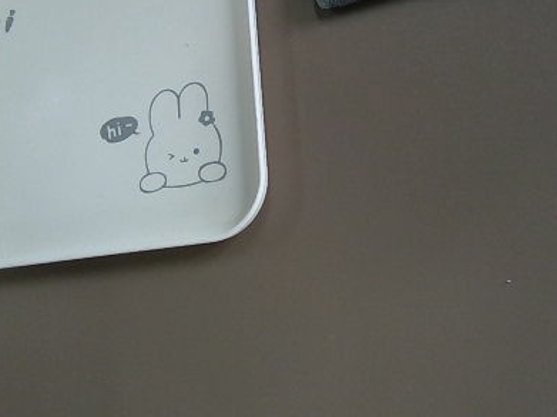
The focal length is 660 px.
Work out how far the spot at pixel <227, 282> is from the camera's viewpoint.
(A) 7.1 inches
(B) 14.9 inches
B
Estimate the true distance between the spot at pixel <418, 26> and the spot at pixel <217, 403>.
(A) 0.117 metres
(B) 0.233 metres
B
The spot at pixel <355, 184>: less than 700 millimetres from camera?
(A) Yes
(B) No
A
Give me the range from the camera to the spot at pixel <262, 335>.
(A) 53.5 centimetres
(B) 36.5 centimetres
B
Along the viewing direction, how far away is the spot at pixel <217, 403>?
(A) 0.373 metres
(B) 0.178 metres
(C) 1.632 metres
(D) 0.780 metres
A
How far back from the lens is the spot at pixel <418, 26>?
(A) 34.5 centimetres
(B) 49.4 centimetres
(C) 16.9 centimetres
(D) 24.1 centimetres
A
